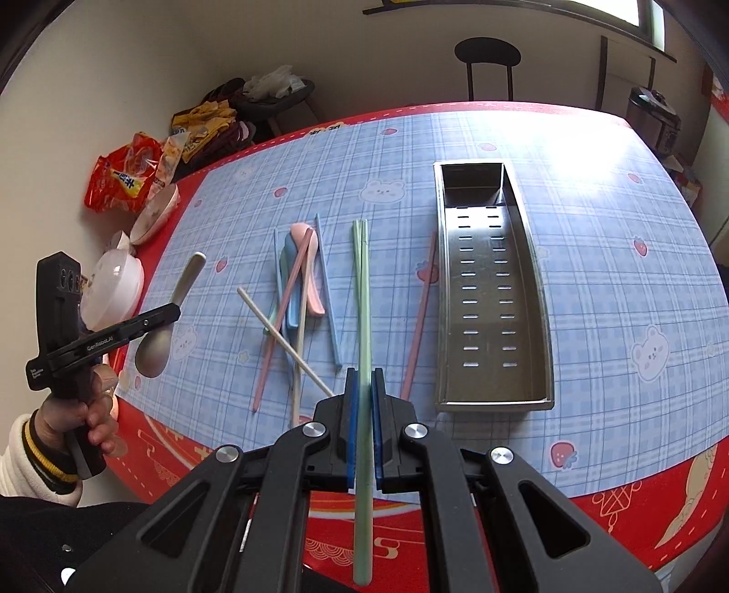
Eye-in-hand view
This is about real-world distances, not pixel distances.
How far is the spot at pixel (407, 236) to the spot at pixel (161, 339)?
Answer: Approximately 0.295 m.
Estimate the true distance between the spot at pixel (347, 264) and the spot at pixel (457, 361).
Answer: Roughly 0.169 m in a straight line.
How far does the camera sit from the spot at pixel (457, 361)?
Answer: It's 0.245 m away.
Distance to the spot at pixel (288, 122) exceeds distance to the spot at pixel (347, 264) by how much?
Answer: Roughly 0.768 m.
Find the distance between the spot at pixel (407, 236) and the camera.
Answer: Somewhere near 0.324 m.
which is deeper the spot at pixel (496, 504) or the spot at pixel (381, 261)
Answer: Looks like the spot at pixel (381, 261).
